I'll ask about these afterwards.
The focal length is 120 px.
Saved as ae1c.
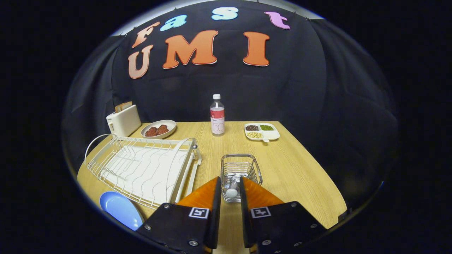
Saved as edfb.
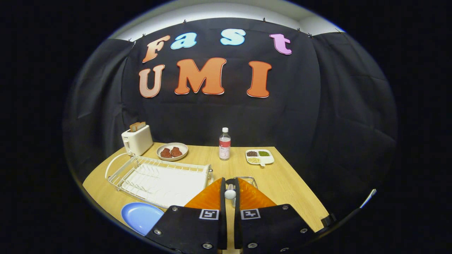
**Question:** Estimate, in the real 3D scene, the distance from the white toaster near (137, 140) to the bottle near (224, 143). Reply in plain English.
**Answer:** Straight-line distance, the white toaster near (137, 140) to the bottle near (224, 143): 48.6 cm.

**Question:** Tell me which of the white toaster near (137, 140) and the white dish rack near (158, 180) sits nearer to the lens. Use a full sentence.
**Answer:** Comparing the white toaster near (137, 140) with the white dish rack near (158, 180), the nearer to the camera is the white dish rack.

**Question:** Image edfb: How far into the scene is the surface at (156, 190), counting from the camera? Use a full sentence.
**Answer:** From where the picture was taken, the surface at (156, 190) is about 31.0 cm away.

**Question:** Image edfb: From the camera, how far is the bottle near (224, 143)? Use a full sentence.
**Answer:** The distance between the lens and the bottle near (224, 143) is 54.6 cm.

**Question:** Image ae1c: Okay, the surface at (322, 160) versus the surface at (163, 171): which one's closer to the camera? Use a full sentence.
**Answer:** Looking at the surface at (322, 160) and the surface at (163, 171), the camera sits closer to the surface at (163, 171).

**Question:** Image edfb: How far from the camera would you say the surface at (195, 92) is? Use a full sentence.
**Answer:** The estimated depth of the surface at (195, 92) from the camera is 70.5 cm.

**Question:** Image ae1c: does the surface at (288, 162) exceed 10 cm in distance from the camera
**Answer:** Yes

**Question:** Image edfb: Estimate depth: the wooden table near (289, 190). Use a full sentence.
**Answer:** The distance between the lens and the wooden table near (289, 190) is 34.3 cm.

